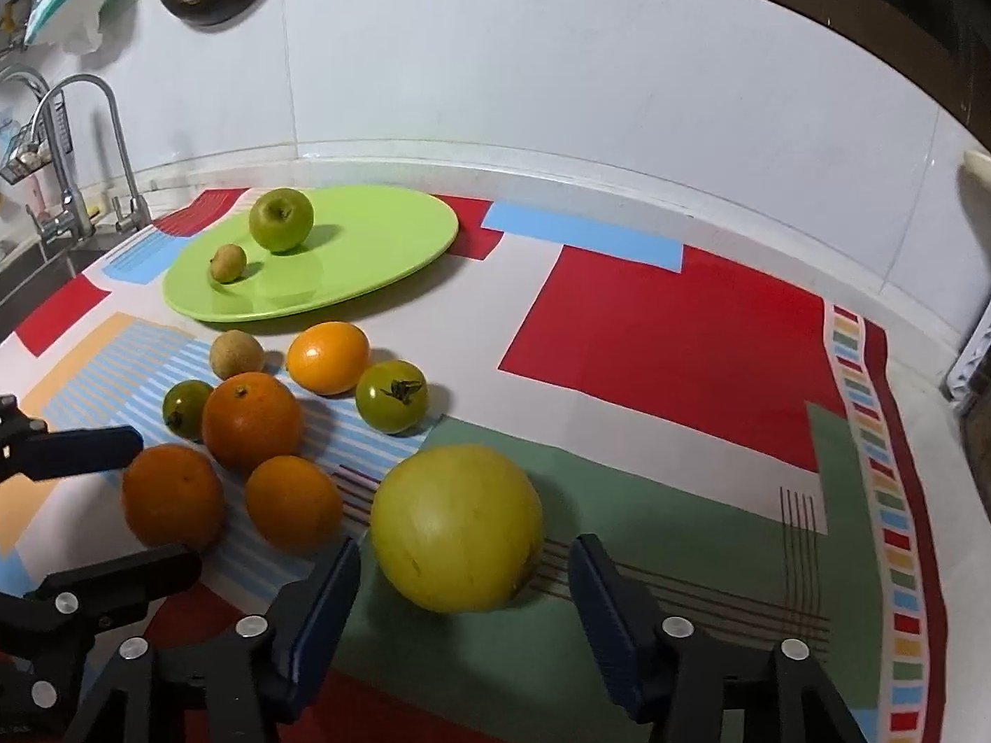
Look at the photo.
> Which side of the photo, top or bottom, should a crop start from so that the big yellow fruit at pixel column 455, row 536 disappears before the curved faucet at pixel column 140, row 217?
Bottom.
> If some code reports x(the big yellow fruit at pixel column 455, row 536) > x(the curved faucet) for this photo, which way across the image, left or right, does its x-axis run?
Right.
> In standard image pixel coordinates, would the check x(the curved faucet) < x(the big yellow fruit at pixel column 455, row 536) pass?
Yes.
